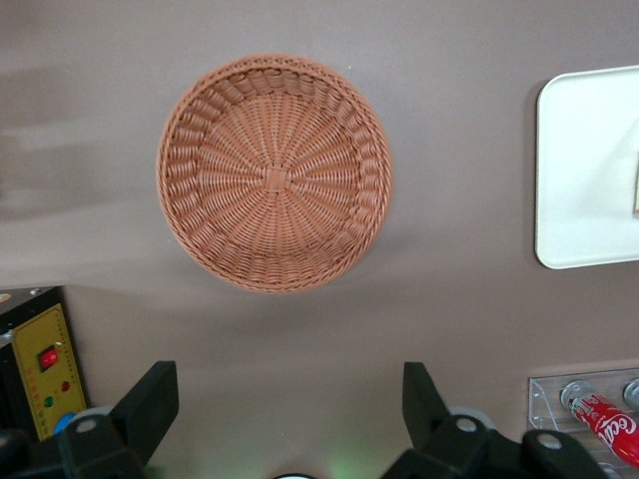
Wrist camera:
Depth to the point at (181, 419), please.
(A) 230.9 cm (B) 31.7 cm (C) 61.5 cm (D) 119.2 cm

(C) 61.5 cm

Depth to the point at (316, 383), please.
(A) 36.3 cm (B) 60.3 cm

(B) 60.3 cm

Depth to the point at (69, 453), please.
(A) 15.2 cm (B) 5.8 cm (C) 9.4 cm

(C) 9.4 cm

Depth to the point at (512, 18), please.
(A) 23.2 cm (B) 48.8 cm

(B) 48.8 cm

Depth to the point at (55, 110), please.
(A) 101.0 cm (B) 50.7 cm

(B) 50.7 cm

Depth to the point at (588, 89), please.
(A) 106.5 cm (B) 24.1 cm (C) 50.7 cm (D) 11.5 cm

(C) 50.7 cm

